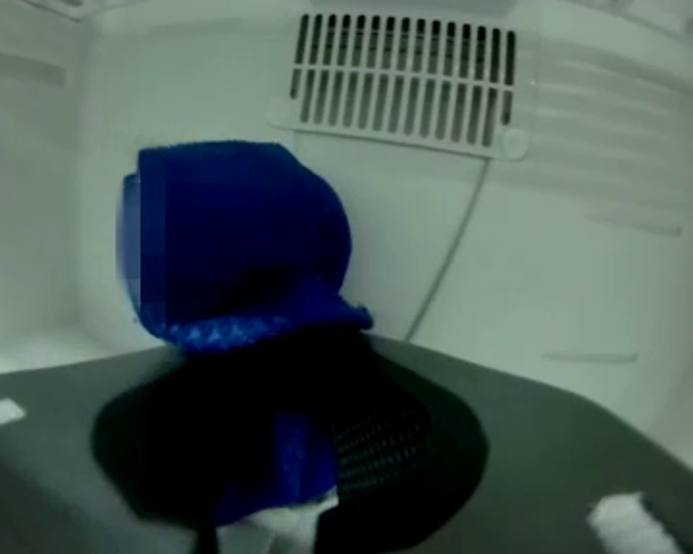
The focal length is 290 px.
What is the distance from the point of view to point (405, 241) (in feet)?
0.377

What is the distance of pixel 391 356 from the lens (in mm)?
94

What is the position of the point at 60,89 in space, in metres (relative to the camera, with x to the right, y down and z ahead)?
(-0.153, -0.089, 0.087)

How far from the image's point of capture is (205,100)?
10.4 centimetres

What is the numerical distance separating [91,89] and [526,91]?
0.220 m

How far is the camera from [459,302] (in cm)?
12.1

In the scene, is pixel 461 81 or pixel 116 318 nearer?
pixel 461 81

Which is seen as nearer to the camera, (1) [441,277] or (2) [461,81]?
(2) [461,81]

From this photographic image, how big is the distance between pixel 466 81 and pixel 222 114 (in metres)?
0.104

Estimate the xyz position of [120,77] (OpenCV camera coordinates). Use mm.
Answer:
(-122, -101, 102)

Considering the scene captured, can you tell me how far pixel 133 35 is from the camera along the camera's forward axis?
0.093 meters

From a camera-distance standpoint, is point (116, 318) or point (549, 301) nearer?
point (549, 301)

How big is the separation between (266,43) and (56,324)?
0.686 feet

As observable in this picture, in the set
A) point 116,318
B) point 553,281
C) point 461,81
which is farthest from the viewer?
point 116,318

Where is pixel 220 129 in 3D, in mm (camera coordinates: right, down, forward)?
(-55, -63, 108)

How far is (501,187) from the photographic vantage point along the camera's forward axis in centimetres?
10.3

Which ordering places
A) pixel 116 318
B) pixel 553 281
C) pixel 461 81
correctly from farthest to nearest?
1. pixel 116 318
2. pixel 553 281
3. pixel 461 81

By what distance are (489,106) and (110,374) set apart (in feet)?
0.494

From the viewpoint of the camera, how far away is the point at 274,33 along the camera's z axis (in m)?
0.091

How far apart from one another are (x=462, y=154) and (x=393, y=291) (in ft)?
0.196

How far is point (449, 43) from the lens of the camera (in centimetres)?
8.6

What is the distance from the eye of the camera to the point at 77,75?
0.303 feet

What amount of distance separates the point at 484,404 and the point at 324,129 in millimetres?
103
